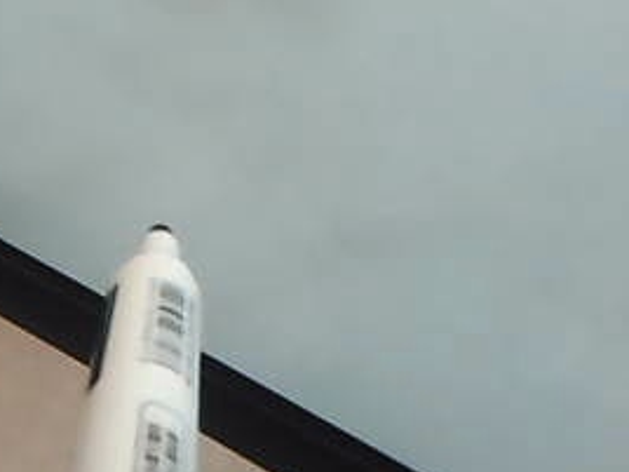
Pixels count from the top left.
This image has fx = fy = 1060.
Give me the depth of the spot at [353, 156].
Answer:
about 38.6 centimeters
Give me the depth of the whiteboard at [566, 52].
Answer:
about 33.8 centimeters
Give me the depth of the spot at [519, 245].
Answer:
about 37.3 centimeters
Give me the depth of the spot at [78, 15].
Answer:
about 41.3 centimeters
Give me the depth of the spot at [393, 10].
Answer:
about 35.7 centimeters
